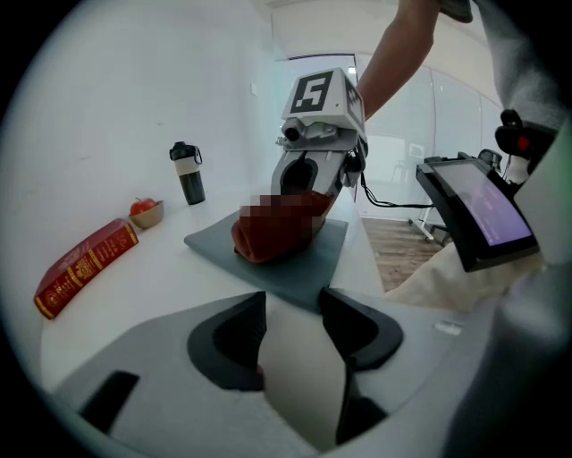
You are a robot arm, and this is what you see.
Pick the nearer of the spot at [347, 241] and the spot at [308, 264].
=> spot at [308, 264]
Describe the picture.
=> A hand-held gripper with a square black-and-white marker holds a reddish-brown item over a grey mat on a white table, with a book, a bowl and a bottle nearby and another gripper's jaws in the foreground.
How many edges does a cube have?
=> Twelve edges
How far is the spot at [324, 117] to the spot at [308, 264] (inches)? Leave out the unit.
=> 6.1
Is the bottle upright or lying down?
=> Upright
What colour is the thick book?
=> The thick book is red with gold-coloured markings.
